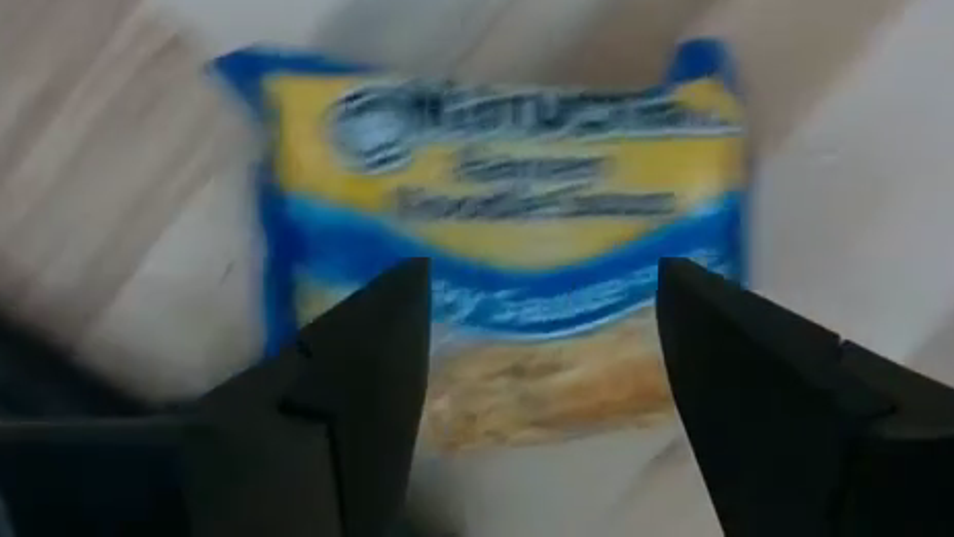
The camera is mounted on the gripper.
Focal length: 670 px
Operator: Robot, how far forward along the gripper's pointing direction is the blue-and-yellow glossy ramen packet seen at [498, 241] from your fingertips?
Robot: Looks like 50 millimeters.
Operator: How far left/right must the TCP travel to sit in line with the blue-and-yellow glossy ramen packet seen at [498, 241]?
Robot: It comes to 7 millimeters left.
